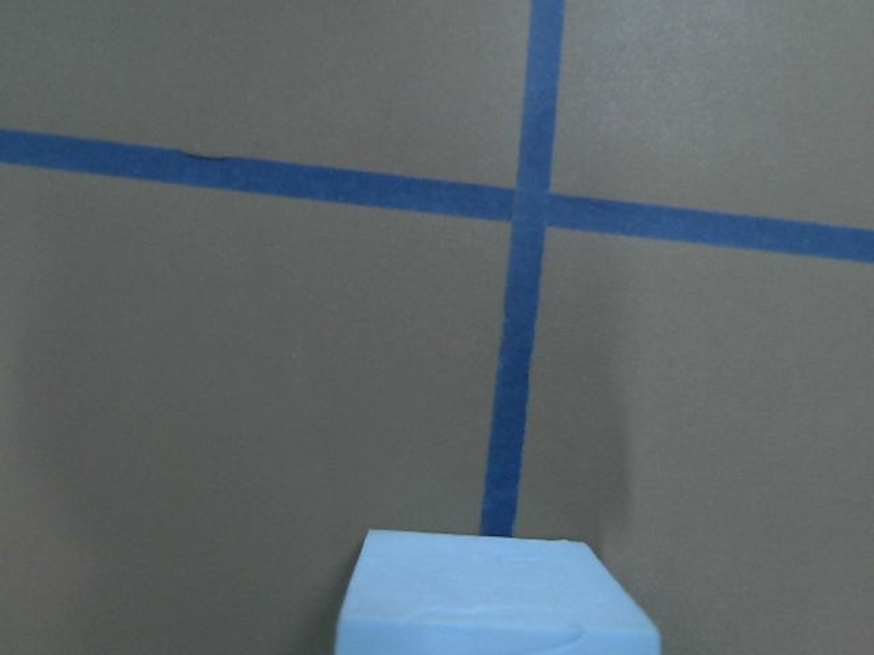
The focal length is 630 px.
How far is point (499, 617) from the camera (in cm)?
12.3
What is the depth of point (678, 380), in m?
0.183
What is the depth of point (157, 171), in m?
0.182
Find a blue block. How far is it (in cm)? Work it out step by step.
Position in the image: (429, 594)
Opposite edges: (347, 592), (624, 592)
Apparent size = 624 - 347 = 277 px
Actual size ≈ 6.1 cm
Depth = focal length · actual size / apparent size = 630 · 6.1 / 277 = 13.9 cm
